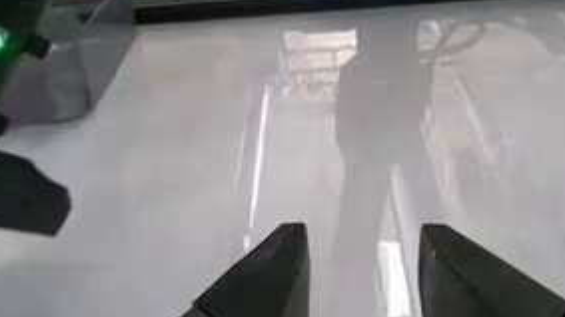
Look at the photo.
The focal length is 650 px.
### I need to know: is the spot at pixel (x=172, y=190) over 30 inches from the camera? Format: JSON
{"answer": false}

### What's the depth to the spot at pixel (x=504, y=184) (inches)? Format: JSON
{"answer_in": 13.5}

### Can you tell how far the spot at pixel (x=50, y=114) is from the camera (inches)? Format: JSON
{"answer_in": 17.6}

### The spot at pixel (x=498, y=180) vs the spot at pixel (x=338, y=286), which is nearer the lens? Format: JSON
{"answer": "spot at pixel (x=338, y=286)"}

### In this picture, how far from the camera is the spot at pixel (x=276, y=296) (inches)? Format: JSON
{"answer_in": 3.0}

### Determine the distance from the spot at pixel (x=172, y=190) to the spot at pixel (x=50, y=114). (Unit: inches) Format: JSON
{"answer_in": 5.1}

